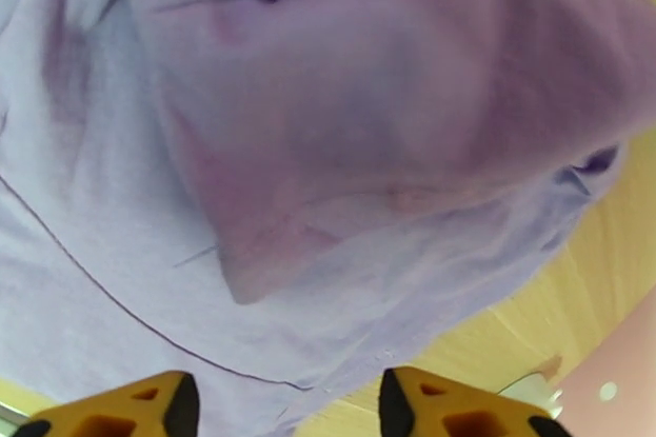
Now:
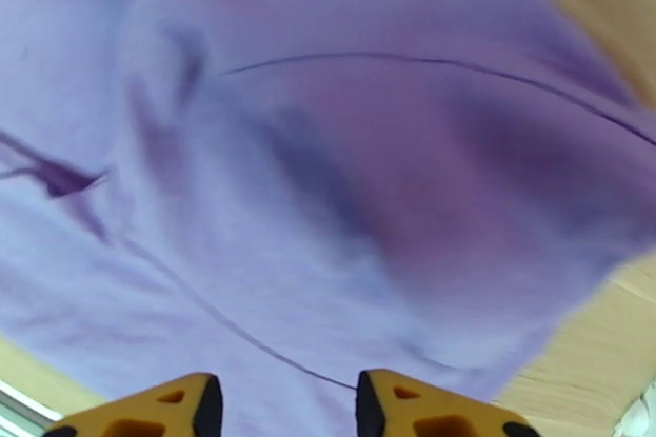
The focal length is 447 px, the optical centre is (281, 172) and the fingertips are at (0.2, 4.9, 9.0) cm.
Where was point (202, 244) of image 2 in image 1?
[84, 193]
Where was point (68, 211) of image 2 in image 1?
out of view
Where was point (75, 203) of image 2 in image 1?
out of view
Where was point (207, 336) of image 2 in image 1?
[73, 296]
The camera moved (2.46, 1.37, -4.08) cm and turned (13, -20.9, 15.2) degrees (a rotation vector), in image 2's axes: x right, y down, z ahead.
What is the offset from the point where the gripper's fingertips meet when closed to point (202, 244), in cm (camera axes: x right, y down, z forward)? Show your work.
In image 1: (84, 193)
Lens distortion: too large to triangulate
Depth ≈ 15.8 cm
Right of the camera = (x − centre x) × depth / focal length = (202 − 281) × 15.8 / 447 = -2.8 cm
Down from the camera = (y − centre y) × depth / focal length = (244 − 172) × 15.8 / 447 = 2.5 cm
From the fingertips = (right, down, depth) − fingertips = (-2.8, 2.5, 15.8) − (0.2, 4.9, 9.0) = (-3.0, -2.4, 6.8) cm
Is that point where the fingertips would close? no
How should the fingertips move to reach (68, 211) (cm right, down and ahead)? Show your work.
In image 1: out of view, so can't triangulate
Depth ≈ 14.6 cm
Right of the camera ≈ -7.6 cm
Down from the camera ≈ 1.4 cm
From the fingertips = (right, down, depth) − fingertips = (-7.6, 1.4, 14.6) − (0.2, 4.9, 9.0) = (-7.8, -3.5, 5.6) cm
Is that point where the fingertips would close? no
